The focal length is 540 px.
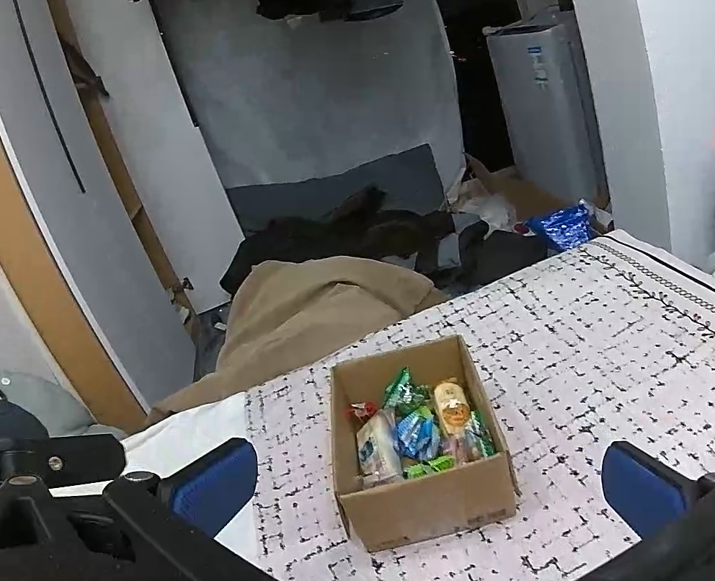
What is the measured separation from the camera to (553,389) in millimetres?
593

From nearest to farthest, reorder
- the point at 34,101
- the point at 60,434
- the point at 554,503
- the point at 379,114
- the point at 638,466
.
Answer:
the point at 638,466, the point at 554,503, the point at 60,434, the point at 34,101, the point at 379,114

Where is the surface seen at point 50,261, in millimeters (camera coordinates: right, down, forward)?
(-694, -70, 1065)

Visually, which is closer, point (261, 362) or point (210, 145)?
point (261, 362)

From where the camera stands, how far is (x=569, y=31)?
139.6cm

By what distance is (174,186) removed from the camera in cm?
199.6

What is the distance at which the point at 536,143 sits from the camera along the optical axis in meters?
1.75

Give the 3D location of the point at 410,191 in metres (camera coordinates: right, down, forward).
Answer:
(0.218, -0.419, 2.231)

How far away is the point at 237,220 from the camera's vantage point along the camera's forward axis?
210.4 cm

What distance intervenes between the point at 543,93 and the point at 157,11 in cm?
147.1

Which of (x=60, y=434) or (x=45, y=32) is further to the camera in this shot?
(x=45, y=32)

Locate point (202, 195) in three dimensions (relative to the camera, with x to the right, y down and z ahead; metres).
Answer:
(-0.613, -0.372, 2.033)

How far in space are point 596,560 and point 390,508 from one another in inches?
7.49

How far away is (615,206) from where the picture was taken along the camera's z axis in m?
1.26

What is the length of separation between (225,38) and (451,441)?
6.245ft

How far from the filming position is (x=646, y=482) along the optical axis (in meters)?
0.10

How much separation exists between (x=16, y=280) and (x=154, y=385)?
18.72 inches

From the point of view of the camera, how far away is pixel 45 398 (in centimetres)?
87.9

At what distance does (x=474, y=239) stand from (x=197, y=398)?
114.6 centimetres

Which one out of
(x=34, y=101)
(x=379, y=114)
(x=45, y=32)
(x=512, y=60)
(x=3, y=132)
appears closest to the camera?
(x=3, y=132)

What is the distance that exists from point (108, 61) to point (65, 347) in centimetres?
119.7

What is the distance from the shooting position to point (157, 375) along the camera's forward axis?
55.56 inches

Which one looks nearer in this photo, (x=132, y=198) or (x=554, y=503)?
(x=554, y=503)
